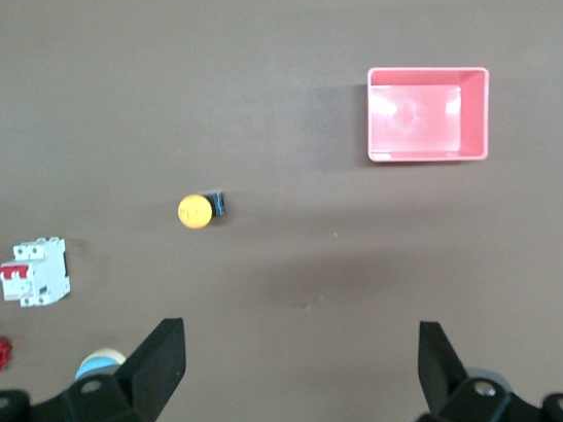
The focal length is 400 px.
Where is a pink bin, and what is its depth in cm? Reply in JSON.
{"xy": [426, 110], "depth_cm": 53.9}
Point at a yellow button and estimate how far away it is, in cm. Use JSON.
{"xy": [196, 210], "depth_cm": 46.1}
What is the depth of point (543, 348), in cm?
57.9
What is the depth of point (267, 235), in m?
0.55
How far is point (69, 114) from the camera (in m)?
0.52
